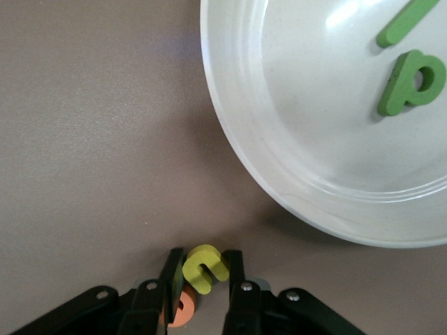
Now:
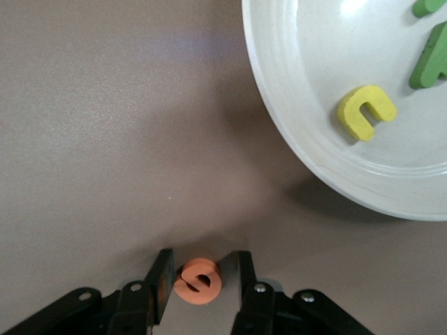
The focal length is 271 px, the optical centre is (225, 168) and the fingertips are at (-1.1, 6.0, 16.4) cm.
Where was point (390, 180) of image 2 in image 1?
[362, 205]
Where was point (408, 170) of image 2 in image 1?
[380, 195]
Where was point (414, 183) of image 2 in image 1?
[386, 208]
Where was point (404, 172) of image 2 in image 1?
[376, 197]
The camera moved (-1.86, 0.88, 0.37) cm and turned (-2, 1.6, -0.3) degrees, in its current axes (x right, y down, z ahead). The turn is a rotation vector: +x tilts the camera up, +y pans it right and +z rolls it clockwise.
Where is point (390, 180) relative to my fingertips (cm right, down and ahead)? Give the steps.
In image 1: (362, 205)
Lens distortion: small
With the camera's turn undone = (362, 205) rotated by (2, -1.6, 0.3) degrees = (352, 196)
Parallax in x = 352 − 390 = -38 px
Pixels from centre = 352 − 225 = 127 px
Depth = (focal length × move right − pixels from centre × move ahead) / parallax = (271 × (-1.86) − 127 × 0.37) / (-38) = (-504.06 − 46.99) / (-38) = -551.05 / (-38) = 14.5 cm
Right of the camera = (x − centre x) × depth / focal length = (390 − 225) × 14.5 / 271 = 8.8 cm
Down from the camera = (y − centre y) × depth / focal length = (180 − 168) × 14.5 / 271 = 0.6 cm
Offset = (right, down, depth) − fingertips = (8.8, 0.6, 14.5) − (-1.1, 6.0, 16.4) = (9.9, -5.4, -1.9) cm
Would closing now pinch that exact spot? no
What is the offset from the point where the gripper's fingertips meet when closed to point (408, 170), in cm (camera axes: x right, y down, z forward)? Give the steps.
In image 1: (380, 195)
Lens distortion: small
With the camera's turn undone = (380, 195) rotated by (2, -1.6, 0.3) degrees = (370, 186)
Parallax in x = 370 − 408 = -38 px
Pixels from centre = 370 − 225 = 145 px
Depth = (focal length × move right − pixels from centre × move ahead) / parallax = (271 × (-1.86) − 145 × 0.37) / (-38) = (-504.06 − 53.65) / (-38) = -557.71 / (-38) = 14.7 cm
Right of the camera = (x − centre x) × depth / focal length = (408 − 225) × 14.7 / 271 = 9.9 cm
Down from the camera = (y − centre y) × depth / focal length = (170 − 168) × 14.7 / 271 = 0.1 cm
Offset = (right, down, depth) − fingertips = (9.9, 0.1, 14.7) − (-1.1, 6.0, 16.4) = (11.0, -5.9, -1.7) cm
Would closing now pinch that exact spot? no
